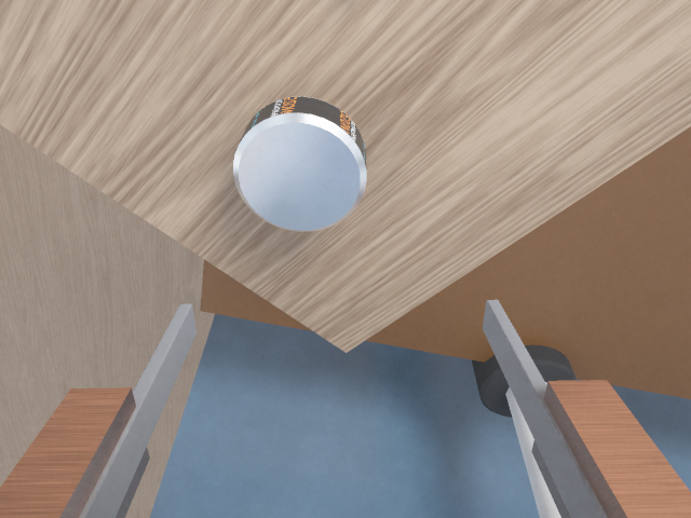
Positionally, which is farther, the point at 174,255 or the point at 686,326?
the point at 174,255

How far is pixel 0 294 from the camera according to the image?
1331 millimetres

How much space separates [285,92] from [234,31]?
45mm

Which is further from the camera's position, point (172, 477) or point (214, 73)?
point (172, 477)

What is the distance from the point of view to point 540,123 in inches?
12.42

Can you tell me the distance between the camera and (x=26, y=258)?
4.101 ft

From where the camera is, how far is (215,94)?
30.8cm

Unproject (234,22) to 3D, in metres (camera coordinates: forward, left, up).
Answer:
(0.281, 0.064, 0.138)

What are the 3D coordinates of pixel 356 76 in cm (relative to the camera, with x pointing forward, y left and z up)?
(29.9, -0.7, 11.3)

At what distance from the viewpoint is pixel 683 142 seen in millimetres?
322

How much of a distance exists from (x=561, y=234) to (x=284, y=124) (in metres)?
0.228

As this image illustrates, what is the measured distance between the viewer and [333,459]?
53.7cm

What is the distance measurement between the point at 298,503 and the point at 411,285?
263mm

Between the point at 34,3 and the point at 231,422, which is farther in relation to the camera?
the point at 231,422

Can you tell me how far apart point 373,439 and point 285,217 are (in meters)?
0.349

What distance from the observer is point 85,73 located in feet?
0.988

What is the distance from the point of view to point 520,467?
1.922 feet
